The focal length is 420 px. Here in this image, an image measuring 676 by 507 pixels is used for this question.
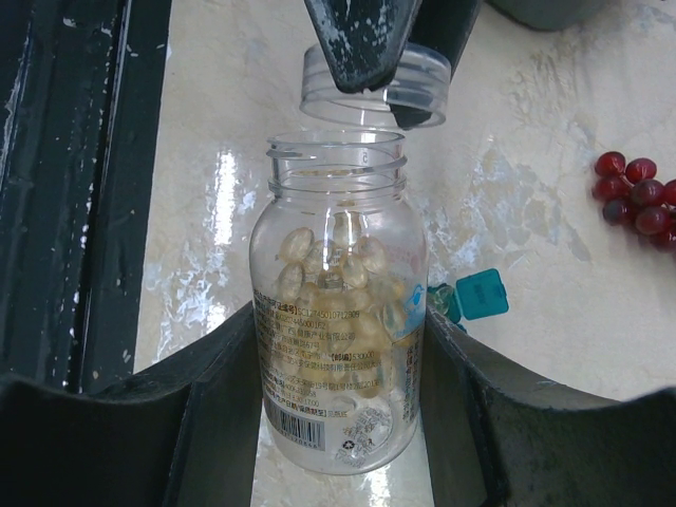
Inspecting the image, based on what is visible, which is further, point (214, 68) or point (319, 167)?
point (214, 68)

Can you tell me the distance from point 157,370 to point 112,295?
245mm

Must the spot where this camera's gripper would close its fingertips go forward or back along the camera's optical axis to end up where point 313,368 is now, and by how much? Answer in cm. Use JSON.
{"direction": "back", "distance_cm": 4.5}

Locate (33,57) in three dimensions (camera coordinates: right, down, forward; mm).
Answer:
(-241, -156, 317)

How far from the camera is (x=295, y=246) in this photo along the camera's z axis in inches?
3.85

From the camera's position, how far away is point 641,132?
34.9cm

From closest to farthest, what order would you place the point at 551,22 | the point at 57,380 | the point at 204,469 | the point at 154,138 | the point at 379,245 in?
the point at 204,469 < the point at 379,245 < the point at 57,380 < the point at 154,138 < the point at 551,22

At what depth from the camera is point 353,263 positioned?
0.318ft

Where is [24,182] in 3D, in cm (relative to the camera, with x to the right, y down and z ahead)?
(-23.3, -5.6, 29.7)

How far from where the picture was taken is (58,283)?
0.287 metres

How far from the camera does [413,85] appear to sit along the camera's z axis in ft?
0.320

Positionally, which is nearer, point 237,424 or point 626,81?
point 237,424

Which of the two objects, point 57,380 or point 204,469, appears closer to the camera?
point 204,469

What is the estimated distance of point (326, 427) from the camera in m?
0.110

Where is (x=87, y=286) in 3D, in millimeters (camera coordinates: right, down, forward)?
(-184, 19, 292)

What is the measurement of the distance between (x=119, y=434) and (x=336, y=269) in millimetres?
57

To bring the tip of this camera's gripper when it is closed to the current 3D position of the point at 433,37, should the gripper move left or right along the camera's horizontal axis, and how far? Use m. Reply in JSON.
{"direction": "right", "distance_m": 0.028}

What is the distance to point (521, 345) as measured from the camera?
0.305m

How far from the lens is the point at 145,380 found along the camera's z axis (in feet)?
0.252

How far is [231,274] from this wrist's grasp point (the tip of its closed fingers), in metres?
0.172

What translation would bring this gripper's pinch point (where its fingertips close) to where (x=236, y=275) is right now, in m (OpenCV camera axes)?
(-0.078, -0.007, 0.151)

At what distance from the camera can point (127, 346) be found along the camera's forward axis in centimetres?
28.8

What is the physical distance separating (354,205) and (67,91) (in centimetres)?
32.9

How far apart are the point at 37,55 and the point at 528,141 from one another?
15.51 inches

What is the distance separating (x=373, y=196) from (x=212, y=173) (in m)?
0.249

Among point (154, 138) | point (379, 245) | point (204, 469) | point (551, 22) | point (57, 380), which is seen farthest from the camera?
point (551, 22)

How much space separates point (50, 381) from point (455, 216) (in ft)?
1.012
